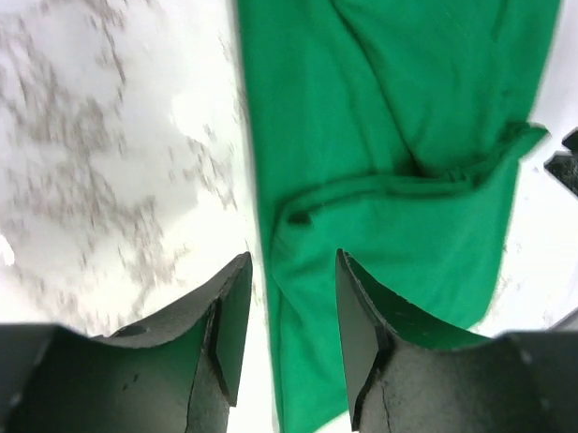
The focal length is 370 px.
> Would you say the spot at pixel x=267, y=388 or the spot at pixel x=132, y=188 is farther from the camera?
My answer is the spot at pixel x=267, y=388.
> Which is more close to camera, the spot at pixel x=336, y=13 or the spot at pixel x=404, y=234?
Looks like the spot at pixel x=336, y=13.
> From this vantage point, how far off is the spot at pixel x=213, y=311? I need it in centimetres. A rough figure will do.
9 cm or so.
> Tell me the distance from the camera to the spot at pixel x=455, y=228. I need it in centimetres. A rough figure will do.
I'd estimate 26 cm.
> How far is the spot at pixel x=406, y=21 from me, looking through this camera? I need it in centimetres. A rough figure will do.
Maybe 17 cm.
